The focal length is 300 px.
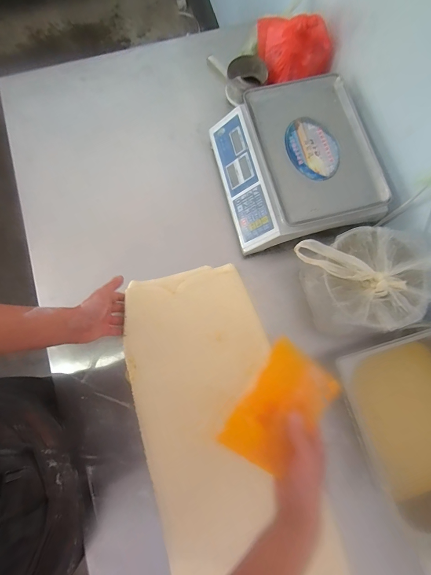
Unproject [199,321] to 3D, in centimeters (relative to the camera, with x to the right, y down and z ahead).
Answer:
(-3.9, 7.9, 70.5)

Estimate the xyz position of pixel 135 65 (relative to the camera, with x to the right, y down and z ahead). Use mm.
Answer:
(-221, -610, 823)

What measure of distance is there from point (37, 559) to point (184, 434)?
1.074 feet

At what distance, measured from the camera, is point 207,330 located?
2.330ft

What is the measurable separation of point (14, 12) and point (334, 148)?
2279 millimetres

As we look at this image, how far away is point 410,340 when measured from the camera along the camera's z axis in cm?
57.7

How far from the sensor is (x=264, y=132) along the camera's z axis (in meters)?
0.650

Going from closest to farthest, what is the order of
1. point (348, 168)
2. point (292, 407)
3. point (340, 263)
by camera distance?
point (292, 407), point (340, 263), point (348, 168)

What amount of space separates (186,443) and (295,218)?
1.788 ft

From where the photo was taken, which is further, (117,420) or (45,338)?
(117,420)

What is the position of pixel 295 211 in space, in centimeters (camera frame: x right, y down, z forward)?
(16.3, -15.4, 61.0)

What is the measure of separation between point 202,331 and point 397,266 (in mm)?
429

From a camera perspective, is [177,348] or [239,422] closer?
[239,422]

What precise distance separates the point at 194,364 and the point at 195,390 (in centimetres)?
6.1

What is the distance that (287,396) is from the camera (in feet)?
1.529

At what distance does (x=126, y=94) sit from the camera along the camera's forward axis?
2.754 feet

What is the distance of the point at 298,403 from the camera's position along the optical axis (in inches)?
17.91

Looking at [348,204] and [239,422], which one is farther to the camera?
[348,204]

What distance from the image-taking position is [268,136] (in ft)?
2.128

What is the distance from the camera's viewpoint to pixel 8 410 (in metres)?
0.469

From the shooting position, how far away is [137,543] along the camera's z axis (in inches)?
24.17

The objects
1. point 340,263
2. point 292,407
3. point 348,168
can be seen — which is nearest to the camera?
point 292,407

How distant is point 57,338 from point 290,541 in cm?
43.6
